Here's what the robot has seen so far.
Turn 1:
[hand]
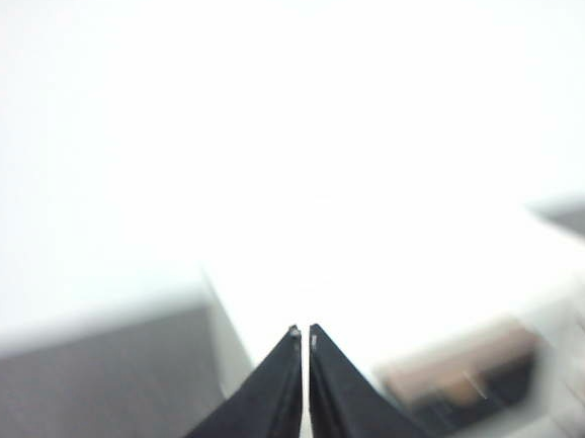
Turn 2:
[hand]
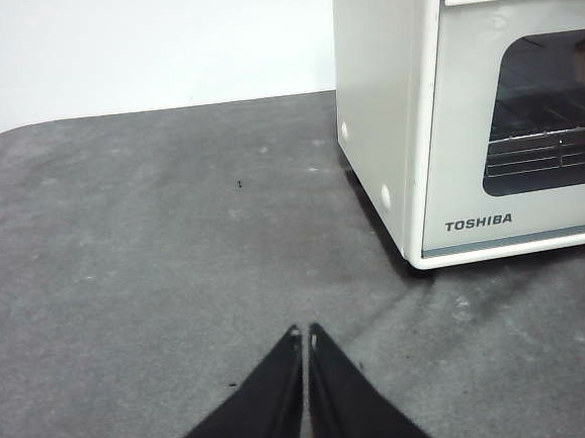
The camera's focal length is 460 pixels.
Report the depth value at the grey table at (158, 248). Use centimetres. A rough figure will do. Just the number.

37

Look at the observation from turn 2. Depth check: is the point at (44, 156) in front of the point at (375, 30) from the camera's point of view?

no

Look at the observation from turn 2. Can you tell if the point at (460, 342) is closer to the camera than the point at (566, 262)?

yes

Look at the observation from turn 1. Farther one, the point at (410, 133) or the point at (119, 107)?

point at (410, 133)

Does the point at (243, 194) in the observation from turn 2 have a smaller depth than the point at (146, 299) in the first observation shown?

yes

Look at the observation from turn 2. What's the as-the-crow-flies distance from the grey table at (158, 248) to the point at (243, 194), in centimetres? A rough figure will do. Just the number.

10

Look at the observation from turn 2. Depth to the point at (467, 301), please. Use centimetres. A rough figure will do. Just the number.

29

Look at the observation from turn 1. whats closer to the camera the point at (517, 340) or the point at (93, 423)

point at (517, 340)

